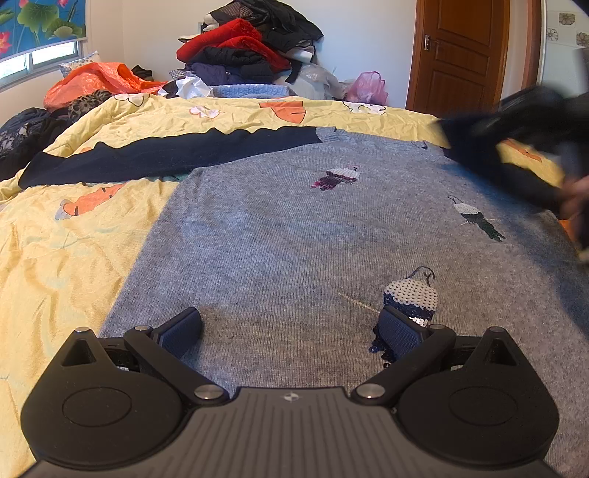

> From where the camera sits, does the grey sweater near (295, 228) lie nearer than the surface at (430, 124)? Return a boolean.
true
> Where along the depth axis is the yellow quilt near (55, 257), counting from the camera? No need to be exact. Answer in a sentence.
From where the picture was taken, the yellow quilt near (55, 257) is about 0.17 meters away.
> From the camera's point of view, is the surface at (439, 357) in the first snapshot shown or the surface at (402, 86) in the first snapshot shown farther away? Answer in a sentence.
Of the surface at (402, 86) in the first snapshot shown and the surface at (439, 357) in the first snapshot shown, the one with the larger depth is the surface at (402, 86) in the first snapshot shown.
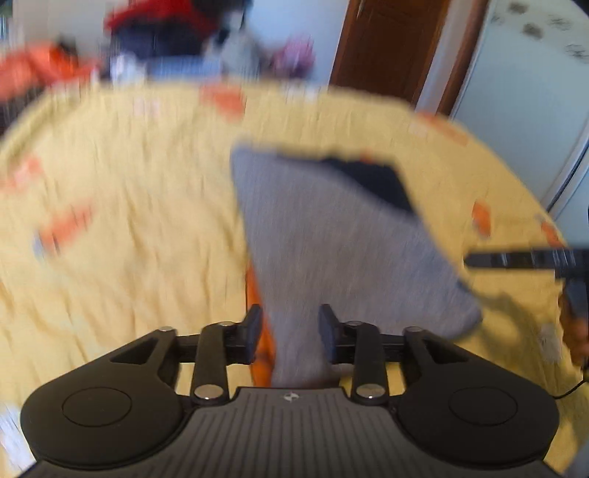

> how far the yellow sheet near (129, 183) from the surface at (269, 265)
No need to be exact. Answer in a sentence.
Going straight from the yellow sheet near (129, 183) to the surface at (269, 265) covers 0.21 meters.
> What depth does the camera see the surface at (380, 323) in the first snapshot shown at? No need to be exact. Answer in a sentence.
The range from the camera to the surface at (380, 323) in the first snapshot shown is 0.13 meters.
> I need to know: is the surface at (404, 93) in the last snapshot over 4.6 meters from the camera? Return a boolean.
false
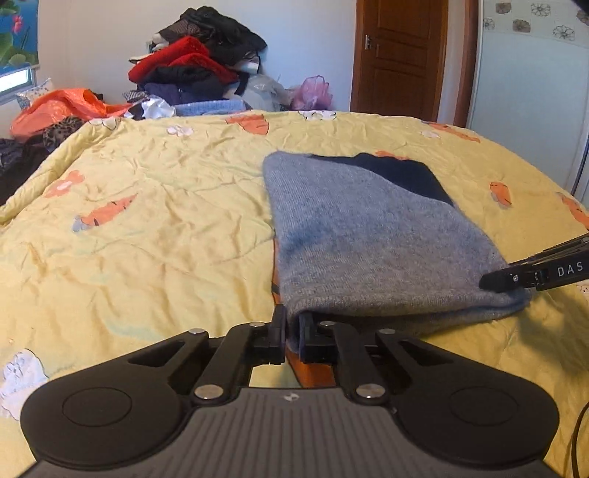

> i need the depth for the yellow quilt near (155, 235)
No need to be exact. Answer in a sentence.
The estimated depth of the yellow quilt near (155, 235) from the camera is 0.24 meters.
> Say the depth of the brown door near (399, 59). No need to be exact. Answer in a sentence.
In camera coordinates, the brown door near (399, 59) has a depth of 1.85 meters.
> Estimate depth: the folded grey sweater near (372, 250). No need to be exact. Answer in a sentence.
The folded grey sweater near (372, 250) lies at roughly 0.20 meters from the camera.
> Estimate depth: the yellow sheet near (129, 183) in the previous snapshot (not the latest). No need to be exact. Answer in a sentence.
The yellow sheet near (129, 183) in the previous snapshot (not the latest) lies at roughly 0.29 meters from the camera.
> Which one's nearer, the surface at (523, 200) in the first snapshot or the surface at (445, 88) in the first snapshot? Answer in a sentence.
Of the surface at (523, 200) in the first snapshot and the surface at (445, 88) in the first snapshot, the lower depth value goes to the surface at (523, 200) in the first snapshot.
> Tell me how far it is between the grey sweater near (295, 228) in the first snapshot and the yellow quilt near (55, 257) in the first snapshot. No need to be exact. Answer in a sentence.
Going straight from the grey sweater near (295, 228) in the first snapshot to the yellow quilt near (55, 257) in the first snapshot covers 0.20 meters.
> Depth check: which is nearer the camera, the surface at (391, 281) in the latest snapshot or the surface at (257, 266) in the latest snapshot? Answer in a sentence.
Between the surface at (391, 281) in the latest snapshot and the surface at (257, 266) in the latest snapshot, the one that comes first in depth is the surface at (391, 281) in the latest snapshot.
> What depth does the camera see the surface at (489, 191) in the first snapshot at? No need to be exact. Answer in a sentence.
The z-distance from the camera to the surface at (489, 191) in the first snapshot is 0.27 meters.
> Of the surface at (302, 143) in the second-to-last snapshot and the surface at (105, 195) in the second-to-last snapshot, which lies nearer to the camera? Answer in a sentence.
From the camera's viewpoint, the closer of the surface at (302, 143) in the second-to-last snapshot and the surface at (105, 195) in the second-to-last snapshot is the surface at (105, 195) in the second-to-last snapshot.
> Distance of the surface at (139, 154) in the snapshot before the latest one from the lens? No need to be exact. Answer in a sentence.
From where the picture was taken, the surface at (139, 154) in the snapshot before the latest one is about 0.33 meters away.
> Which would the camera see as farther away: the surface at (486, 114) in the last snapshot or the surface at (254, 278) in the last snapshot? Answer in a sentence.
Comparing how far the surface at (486, 114) in the last snapshot and the surface at (254, 278) in the last snapshot are from the camera, the farther is the surface at (486, 114) in the last snapshot.
